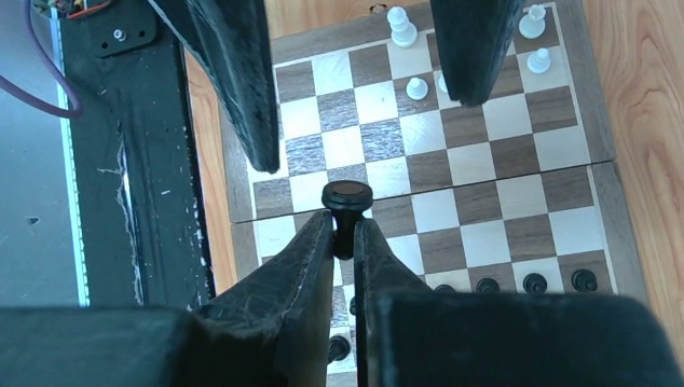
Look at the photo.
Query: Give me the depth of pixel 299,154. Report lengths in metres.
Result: 0.364 metres
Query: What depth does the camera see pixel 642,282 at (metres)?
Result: 0.299 metres
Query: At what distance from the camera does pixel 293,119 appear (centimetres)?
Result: 36.6 centimetres
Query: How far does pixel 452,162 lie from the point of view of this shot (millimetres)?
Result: 333 millimetres
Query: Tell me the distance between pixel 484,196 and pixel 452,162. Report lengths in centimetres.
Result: 3.4 centimetres
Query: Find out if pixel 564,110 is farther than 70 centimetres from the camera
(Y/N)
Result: N
